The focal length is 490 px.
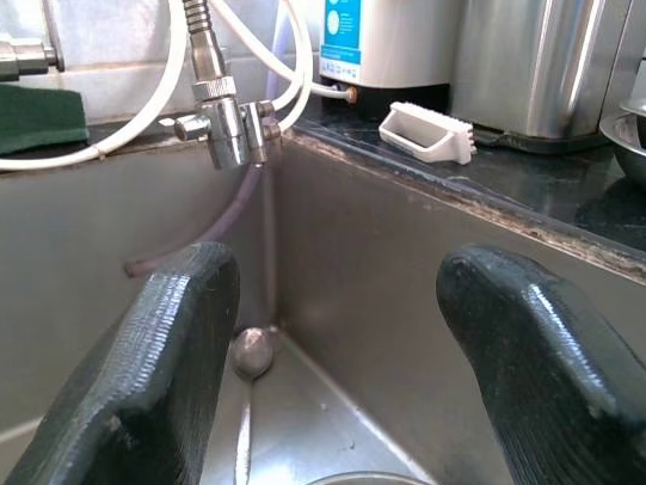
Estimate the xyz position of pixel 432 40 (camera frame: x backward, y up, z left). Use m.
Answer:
(-0.381, 0.161, -0.087)

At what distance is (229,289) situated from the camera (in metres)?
0.10

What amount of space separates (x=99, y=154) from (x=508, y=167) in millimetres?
281

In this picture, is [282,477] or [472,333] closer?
[472,333]

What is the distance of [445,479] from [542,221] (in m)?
0.20

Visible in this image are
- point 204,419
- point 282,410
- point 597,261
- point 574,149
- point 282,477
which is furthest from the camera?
point 282,410

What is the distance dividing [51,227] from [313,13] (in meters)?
0.30

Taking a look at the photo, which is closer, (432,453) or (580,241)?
(580,241)

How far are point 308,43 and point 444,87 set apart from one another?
0.14m

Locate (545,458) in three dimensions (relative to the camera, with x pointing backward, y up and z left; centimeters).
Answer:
(-6.8, -3.0, -3.1)

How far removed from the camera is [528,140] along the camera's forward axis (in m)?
0.34

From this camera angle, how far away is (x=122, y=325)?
6.6 centimetres

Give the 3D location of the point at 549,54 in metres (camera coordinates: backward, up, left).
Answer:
(-0.316, 0.124, -0.148)

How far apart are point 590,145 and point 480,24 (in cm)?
11.5

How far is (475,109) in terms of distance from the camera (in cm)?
36.0

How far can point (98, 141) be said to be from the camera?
0.35 metres

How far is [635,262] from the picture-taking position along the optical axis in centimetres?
20.7

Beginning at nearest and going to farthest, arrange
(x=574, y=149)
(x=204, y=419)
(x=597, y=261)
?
1. (x=204, y=419)
2. (x=597, y=261)
3. (x=574, y=149)

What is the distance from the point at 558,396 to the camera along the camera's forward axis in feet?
0.21

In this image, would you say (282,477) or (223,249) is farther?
(282,477)

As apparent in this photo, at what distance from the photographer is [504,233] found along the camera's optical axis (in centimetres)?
25.1

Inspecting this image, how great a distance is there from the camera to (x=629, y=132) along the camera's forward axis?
28.8 centimetres

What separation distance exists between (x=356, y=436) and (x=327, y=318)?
0.322 ft
